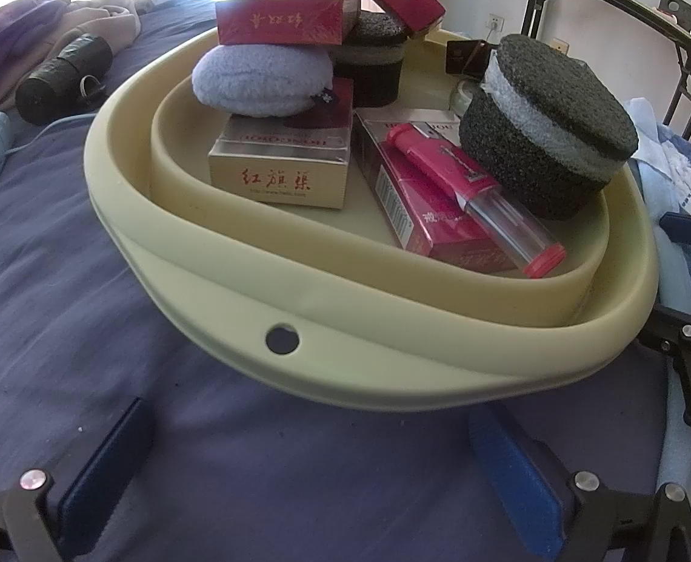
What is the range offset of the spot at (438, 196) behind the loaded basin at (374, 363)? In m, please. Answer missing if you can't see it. 0.047 metres
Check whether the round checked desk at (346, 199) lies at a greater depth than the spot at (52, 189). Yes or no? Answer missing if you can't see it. missing
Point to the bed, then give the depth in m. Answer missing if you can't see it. (11, 320), 0.109 metres
